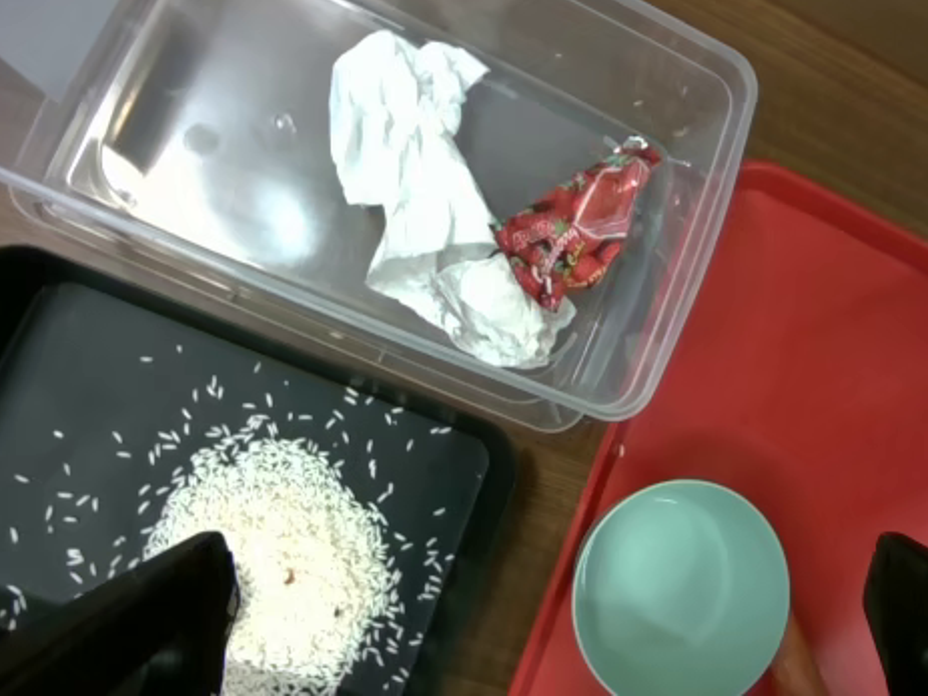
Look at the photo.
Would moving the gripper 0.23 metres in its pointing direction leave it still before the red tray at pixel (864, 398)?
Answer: yes
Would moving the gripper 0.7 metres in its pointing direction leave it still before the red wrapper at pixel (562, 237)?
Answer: no
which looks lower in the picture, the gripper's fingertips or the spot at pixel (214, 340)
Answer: the gripper's fingertips
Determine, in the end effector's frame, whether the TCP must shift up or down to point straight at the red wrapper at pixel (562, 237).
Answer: down
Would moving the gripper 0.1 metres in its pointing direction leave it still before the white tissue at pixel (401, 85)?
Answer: yes
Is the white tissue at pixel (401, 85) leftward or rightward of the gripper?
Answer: left
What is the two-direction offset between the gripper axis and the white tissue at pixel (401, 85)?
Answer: 0.080 metres left, then 0.041 metres up
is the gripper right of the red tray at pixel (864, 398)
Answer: no
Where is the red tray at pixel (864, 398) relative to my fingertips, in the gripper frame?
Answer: 0.199 metres right, then 0.148 metres down, then 0.288 metres forward
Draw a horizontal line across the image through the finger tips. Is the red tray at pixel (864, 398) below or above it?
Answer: above
